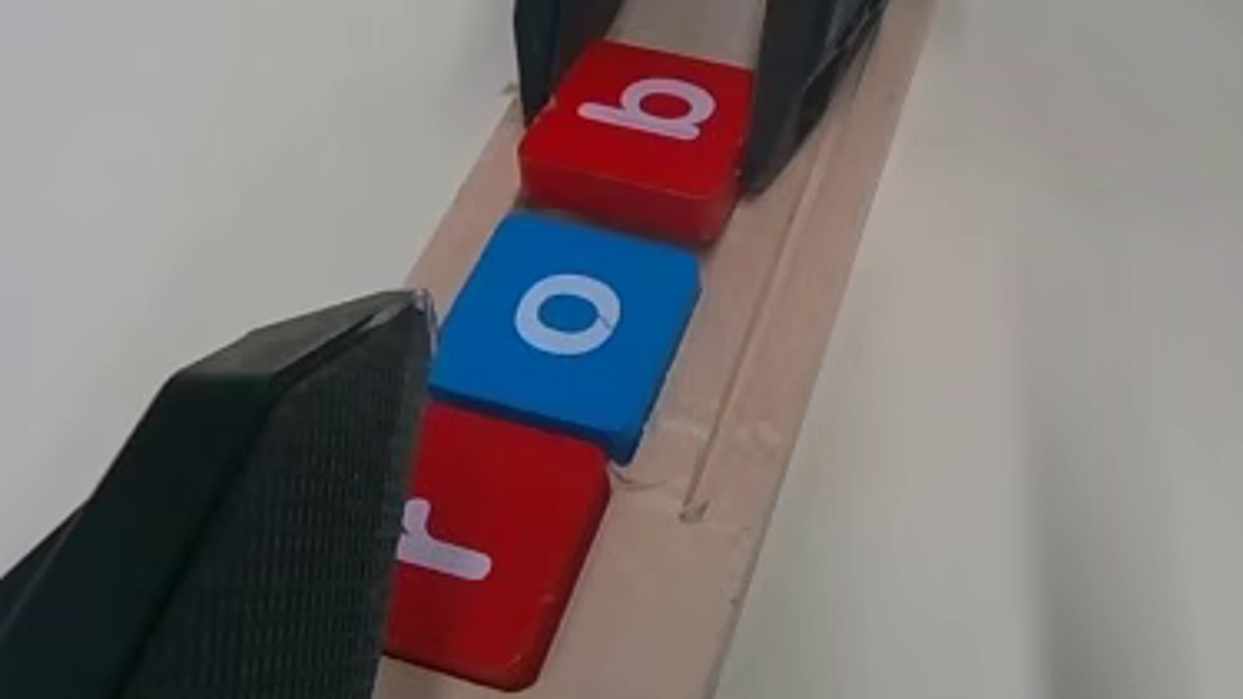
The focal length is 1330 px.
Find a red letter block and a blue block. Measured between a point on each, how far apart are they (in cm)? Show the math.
Red letter block: at (634, 144), depth ≈ 19.3 cm
Blue block: at (561, 332), depth ≈ 17.4 cm
Gap in the image plane ≈ 2.7 cm
Depth gap = 19.3 - 17.4 = 1.9 cm
Distance = sqrt(gap in the image plane^2 + depth gap^2) = sqrt(2.7^2 + 1.9^2) = 3.3 cm
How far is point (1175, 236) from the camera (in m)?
0.20
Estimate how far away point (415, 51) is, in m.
0.23
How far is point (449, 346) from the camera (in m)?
0.17
